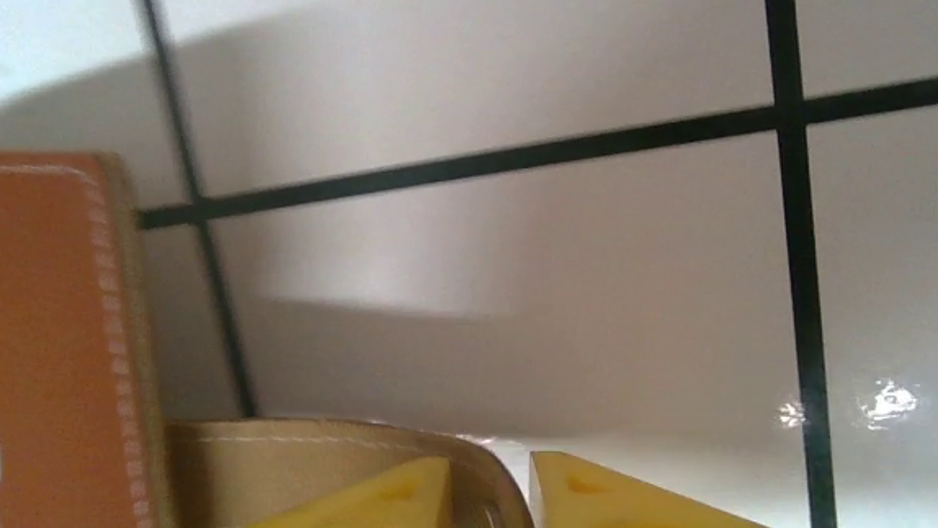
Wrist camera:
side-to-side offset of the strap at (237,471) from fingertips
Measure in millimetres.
It's 41 mm to the left.

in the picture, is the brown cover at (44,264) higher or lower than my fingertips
The brown cover at (44,264) is higher in the picture.

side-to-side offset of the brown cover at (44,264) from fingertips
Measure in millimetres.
It's 66 mm to the left.

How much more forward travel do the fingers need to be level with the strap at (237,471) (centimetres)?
1.1 cm along the approach axis.

